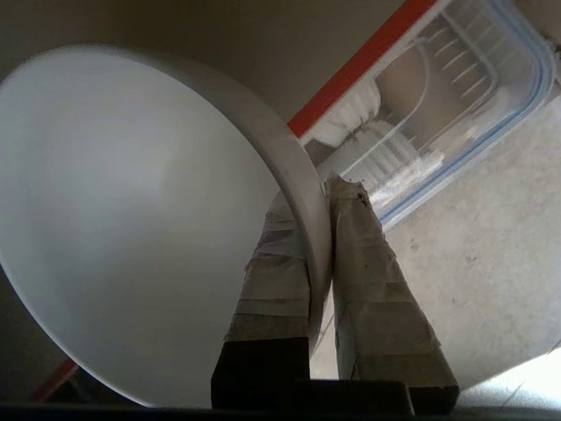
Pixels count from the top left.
Relative to the camera, is the spot at pixel [63, 325] nearer than the spot at pixel [179, 40]?
A. No
B. Yes
B

Relative to the camera, is the spot at pixel [405, 185] nearer than the spot at pixel [359, 72]?
A. No
B. Yes
A

So how far is the dish @ [132, 216] from the spot at pixel [218, 195]?
A. 1.9 cm
B. 4.0 cm
B

I want to know how far the dish @ [132, 216] is from the camera.
A. 16.4 cm
B. 7.8 cm
C. 34.4 cm
D. 3.7 cm
A

